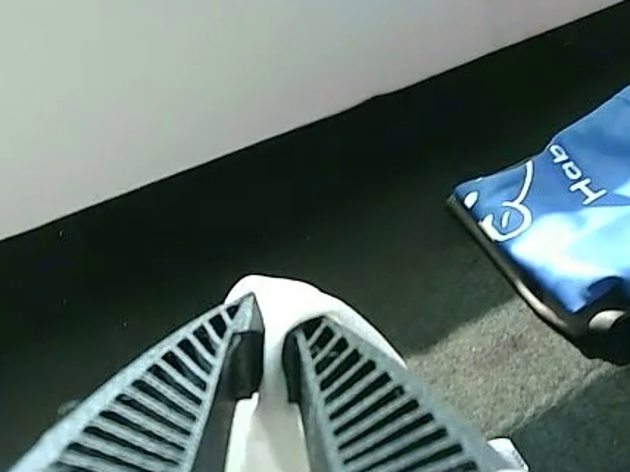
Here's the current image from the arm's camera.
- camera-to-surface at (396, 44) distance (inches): 24.2
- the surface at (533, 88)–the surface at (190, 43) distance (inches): 12.9
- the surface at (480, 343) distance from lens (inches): 17.0
